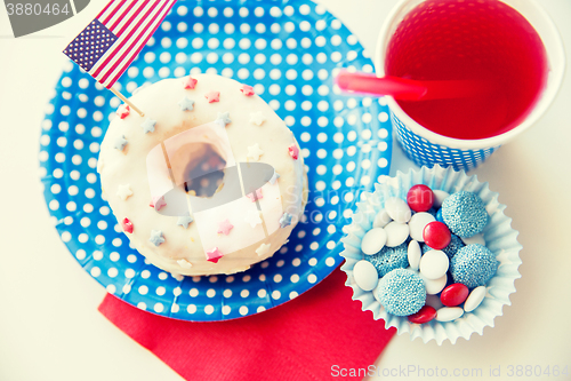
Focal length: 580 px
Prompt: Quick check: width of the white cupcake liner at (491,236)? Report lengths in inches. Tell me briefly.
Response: To grasp the white cupcake liner at (491,236), the gripper must open about 3.0 in.

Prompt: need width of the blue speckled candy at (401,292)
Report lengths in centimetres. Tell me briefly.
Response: Side to side, the width of the blue speckled candy at (401,292) is about 2.0 cm.

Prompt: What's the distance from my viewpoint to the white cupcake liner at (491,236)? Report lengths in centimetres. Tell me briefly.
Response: Along the camera's viewing axis, the white cupcake liner at (491,236) is 25.3 cm out.

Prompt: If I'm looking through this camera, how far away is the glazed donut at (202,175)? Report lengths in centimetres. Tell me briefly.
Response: From where the picture was taken, the glazed donut at (202,175) is about 27.1 cm away.

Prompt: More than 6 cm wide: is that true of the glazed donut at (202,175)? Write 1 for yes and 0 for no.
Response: 1

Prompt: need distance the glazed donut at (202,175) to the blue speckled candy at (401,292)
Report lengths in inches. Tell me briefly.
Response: The glazed donut at (202,175) and the blue speckled candy at (401,292) are 4.1 in apart.

